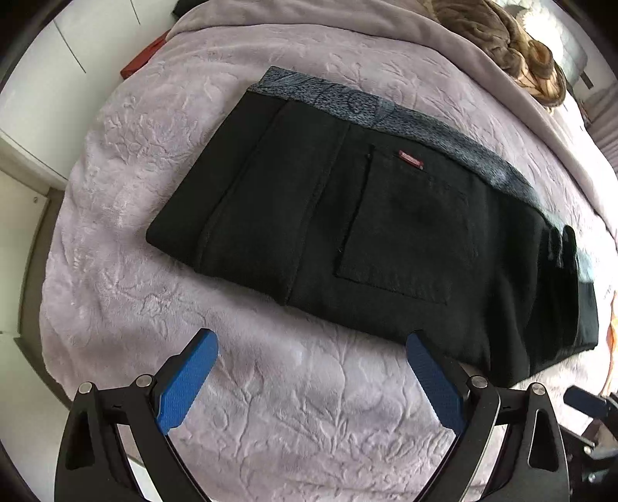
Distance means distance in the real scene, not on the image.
[INFO] the spot at pixel [274, 112] ↔ the spot at pixel [201, 213] distance: 4 in
[INFO] distance camera to the spot at pixel [274, 112]: 7 in
[INFO] the spot at pixel [229, 185] to the spot at pixel [197, 258] dist: 2 in
[INFO] true distance the spot at pixel [323, 102] to the spot at pixel [276, 282]: 6 in
[INFO] depth at the spot at pixel [323, 102]: 7 in
[INFO] depth of the spot at pixel [197, 258]: 6 in
[INFO] the spot at pixel [276, 282] depth: 6 in
